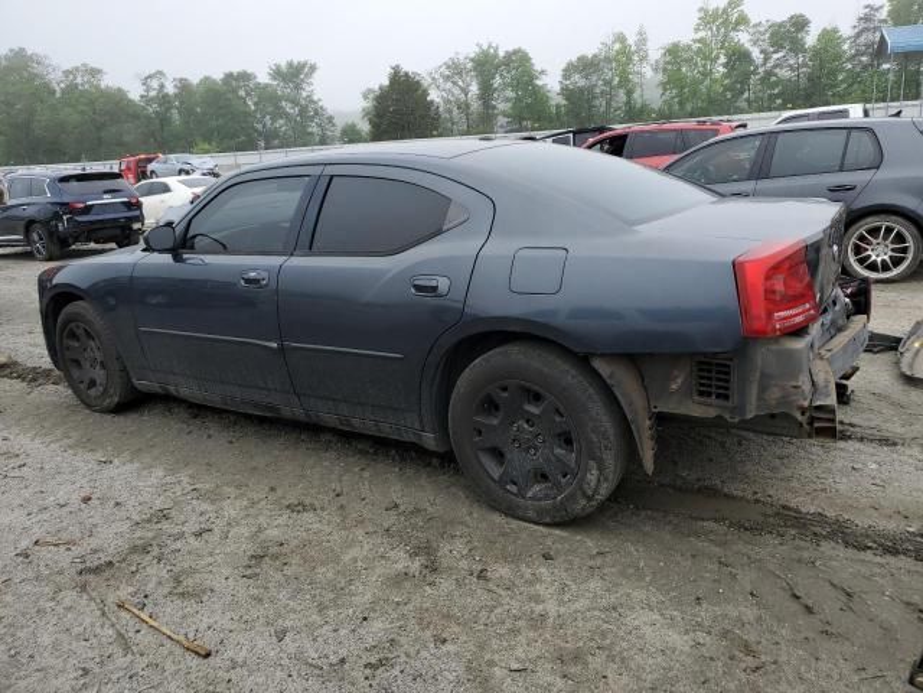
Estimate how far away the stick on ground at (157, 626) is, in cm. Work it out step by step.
Edge pixels: (116, 603), (209, 656)
True size ≈ 37.4 cm
Apparent size = √((209 - 116)² + (656 - 603)²) = 107 px
Focal length ≈ 730 px
Distance from the camera = focal length · true size / apparent size = 730 · 37.4 / 107 = 255.2 cm
